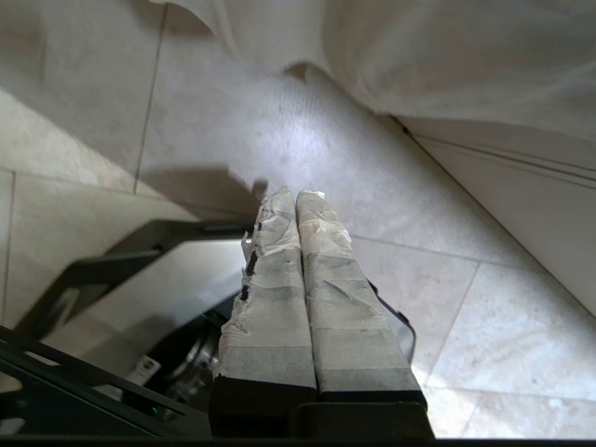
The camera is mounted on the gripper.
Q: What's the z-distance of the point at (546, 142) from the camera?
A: 40.6 centimeters.
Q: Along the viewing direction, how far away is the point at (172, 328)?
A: 49.1 centimeters.
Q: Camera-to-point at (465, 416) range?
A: 107.2 centimeters.
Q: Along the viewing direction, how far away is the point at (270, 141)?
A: 69.0 centimeters.
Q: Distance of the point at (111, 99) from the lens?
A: 61.3 centimeters.
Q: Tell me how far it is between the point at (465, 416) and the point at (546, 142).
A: 90.4 centimeters.
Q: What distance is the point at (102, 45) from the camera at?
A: 58.0 centimeters.
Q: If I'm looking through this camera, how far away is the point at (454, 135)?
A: 54.9 centimeters.
